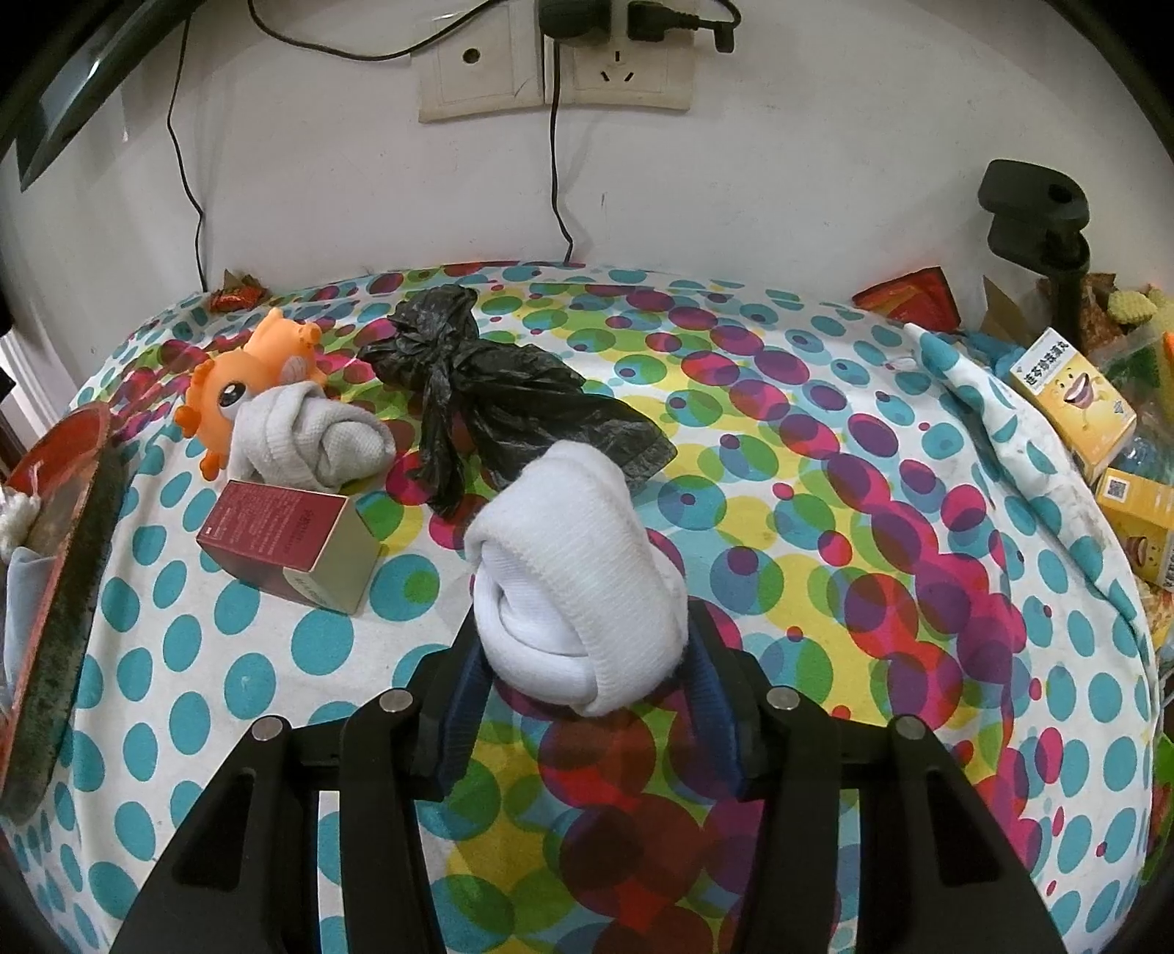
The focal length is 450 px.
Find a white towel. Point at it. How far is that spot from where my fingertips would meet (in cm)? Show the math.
Where the fingertips would meet: at (589, 623), depth ≈ 12.9 cm
White towel: at (577, 604), depth ≈ 8.6 cm
Ahead = object depth − fingertip depth = 8.6 − 12.9 = -4.3 cm
Right of the fingertips ≈ -0.3 cm
Down from the fingertips ≈ -1.6 cm
Straight-line distance = √(ahead² + right² + down²) = √((-4.3)² + (-0.3)² + (-1.6)²) = 4.6 cm
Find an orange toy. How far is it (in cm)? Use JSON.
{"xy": [279, 352], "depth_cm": 16.9}
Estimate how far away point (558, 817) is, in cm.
9.4
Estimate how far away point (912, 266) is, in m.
0.227
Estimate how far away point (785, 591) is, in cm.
13.3
